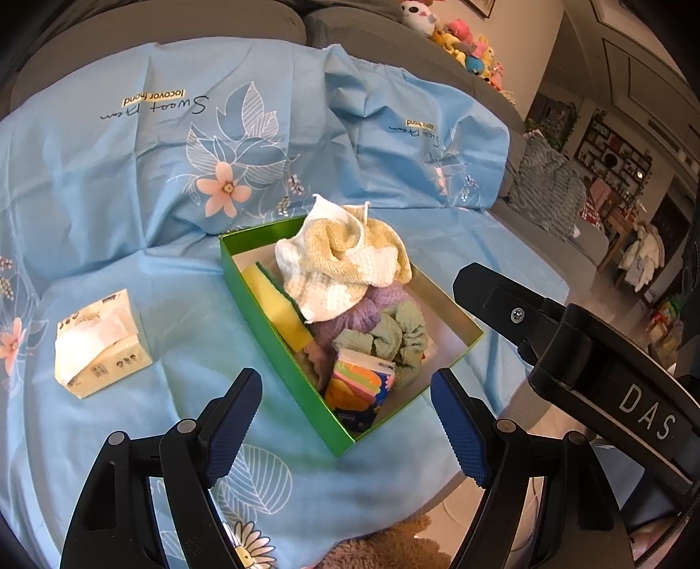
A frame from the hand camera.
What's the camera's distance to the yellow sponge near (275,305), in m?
0.234 meters.
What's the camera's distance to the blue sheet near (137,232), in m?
0.309 meters.
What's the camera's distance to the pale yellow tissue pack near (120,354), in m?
0.195 meters.
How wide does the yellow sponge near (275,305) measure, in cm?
2.4 centimeters.
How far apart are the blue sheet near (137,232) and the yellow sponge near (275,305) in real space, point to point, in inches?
11.3 inches.
